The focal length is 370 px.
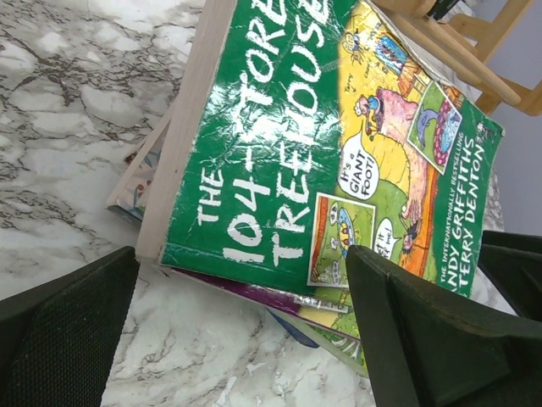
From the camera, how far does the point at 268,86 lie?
13.5cm

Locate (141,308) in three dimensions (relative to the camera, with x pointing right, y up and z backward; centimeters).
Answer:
(-8.3, -6.7, -23.1)

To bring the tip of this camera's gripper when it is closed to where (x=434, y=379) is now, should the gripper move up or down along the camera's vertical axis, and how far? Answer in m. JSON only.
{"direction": "down", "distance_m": 0.018}

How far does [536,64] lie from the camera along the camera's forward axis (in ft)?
2.328

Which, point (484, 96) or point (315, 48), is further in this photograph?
point (484, 96)

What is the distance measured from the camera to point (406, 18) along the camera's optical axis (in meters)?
0.338

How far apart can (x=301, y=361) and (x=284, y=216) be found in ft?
0.729

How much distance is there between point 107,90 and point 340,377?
0.315 metres

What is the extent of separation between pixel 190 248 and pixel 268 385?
217 mm

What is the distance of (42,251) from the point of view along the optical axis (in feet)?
0.652

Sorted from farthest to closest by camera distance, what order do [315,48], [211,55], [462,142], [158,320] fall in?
[158,320]
[462,142]
[315,48]
[211,55]

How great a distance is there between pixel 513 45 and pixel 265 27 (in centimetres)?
81.3

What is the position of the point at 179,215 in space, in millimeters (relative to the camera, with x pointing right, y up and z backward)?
(-29, -4, -117)

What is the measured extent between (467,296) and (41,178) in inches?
10.18

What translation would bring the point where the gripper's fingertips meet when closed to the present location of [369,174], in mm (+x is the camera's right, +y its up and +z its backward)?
(57, 34, -20)

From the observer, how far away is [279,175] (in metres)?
0.138

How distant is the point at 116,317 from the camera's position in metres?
0.123

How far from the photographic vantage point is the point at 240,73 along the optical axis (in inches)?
5.07

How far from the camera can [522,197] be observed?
716 mm

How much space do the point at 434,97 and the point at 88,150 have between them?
20.2 centimetres

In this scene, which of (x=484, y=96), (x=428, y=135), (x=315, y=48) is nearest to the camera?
(x=315, y=48)

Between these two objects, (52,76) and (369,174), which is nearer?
(369,174)

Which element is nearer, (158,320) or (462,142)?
(462,142)

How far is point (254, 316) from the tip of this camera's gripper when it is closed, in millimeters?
158

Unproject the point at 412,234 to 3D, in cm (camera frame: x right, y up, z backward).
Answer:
(7.2, -1.6, -18.9)

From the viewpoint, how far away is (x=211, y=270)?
0.122 metres

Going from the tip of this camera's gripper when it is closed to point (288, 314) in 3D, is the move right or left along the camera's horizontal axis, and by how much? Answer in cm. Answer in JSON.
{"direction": "right", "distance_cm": 2.0}
